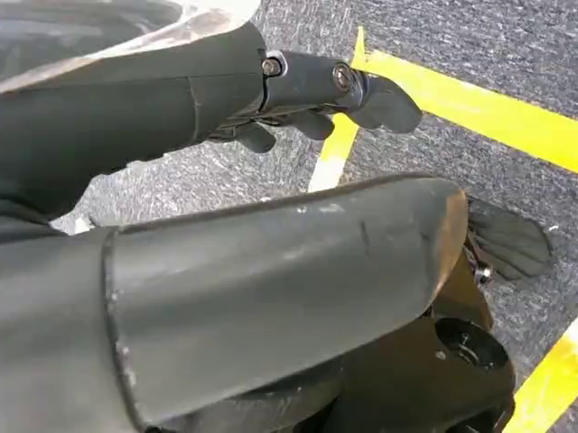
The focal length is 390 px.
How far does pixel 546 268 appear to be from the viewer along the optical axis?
448 millimetres

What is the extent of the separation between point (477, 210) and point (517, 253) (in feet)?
0.237

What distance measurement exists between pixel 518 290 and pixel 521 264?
0.114ft

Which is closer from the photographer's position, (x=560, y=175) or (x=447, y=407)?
(x=447, y=407)

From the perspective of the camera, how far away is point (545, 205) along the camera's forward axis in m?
0.445

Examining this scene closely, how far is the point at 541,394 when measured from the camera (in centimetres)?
45.9

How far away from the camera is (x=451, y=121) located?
1.671 feet

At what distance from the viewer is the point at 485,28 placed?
0.474 metres

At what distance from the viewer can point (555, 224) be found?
0.439 metres

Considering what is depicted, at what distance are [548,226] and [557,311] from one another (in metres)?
0.105

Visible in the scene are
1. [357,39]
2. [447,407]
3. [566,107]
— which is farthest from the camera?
[357,39]

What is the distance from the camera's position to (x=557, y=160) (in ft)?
1.424

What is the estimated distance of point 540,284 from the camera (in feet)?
1.489

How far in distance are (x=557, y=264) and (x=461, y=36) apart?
12.49 inches

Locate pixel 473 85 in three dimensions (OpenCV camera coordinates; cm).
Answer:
(24.3, -17.3, 48.8)

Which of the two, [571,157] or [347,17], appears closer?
[571,157]

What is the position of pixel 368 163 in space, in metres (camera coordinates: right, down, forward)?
(0.123, -0.082, 0.592)

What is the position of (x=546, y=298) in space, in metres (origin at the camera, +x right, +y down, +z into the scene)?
(0.319, 0.101, 0.450)

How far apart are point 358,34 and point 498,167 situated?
293 millimetres

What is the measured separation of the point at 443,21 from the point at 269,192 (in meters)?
0.392

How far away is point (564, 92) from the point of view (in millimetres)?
426

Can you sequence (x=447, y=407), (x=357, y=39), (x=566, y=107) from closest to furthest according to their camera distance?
(x=447, y=407) → (x=566, y=107) → (x=357, y=39)
